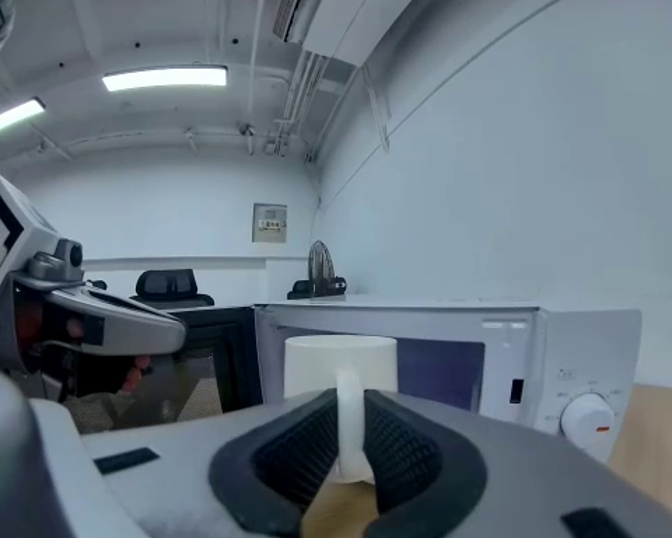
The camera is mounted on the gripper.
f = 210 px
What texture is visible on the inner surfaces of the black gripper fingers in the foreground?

The inner surfaces have a fine, ridged, grid-like texture.

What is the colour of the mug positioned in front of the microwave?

White

What's the as-the-crow-flies distance from the spot at pixel column 499, row 119 to the handle located at column 350, row 415? No need to be exact. Spell it out.

One thousand one hundred two millimetres.

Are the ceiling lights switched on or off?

Switched on

Estimate depth: the spot at pixel column 399, row 334. No need to be exact. Spell it out.

One hundred eighty-seven millimetres.

Who's farther from the camera here, the spot at pixel column 440, row 189 or the spot at pixel column 499, row 119?

The spot at pixel column 440, row 189.

distance camera the handle located at column 350, row 415
No need to be exact. Spell it out.

Ninety-six millimetres.

